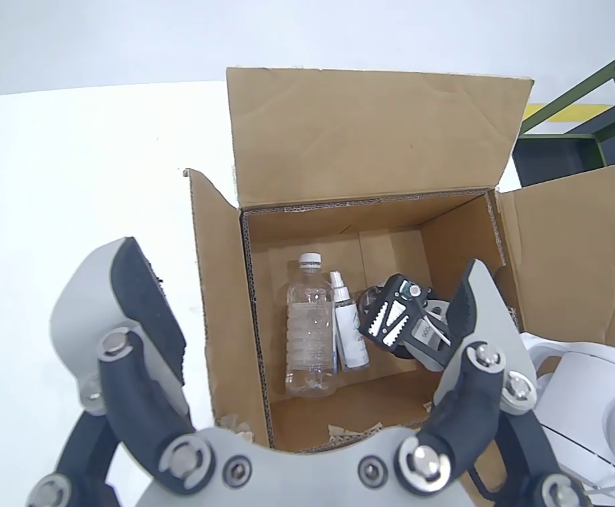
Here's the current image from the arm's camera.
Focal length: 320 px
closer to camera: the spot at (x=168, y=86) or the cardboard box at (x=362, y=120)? the cardboard box at (x=362, y=120)
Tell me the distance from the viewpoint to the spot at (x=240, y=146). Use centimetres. 27.5 cm
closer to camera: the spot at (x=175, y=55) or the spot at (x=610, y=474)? the spot at (x=610, y=474)
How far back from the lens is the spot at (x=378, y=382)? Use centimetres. 44.8 cm
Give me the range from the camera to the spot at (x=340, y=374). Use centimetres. 45.5 cm
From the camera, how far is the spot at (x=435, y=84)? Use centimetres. 28.8 cm
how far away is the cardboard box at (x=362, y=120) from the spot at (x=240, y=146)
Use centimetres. 11.4 cm
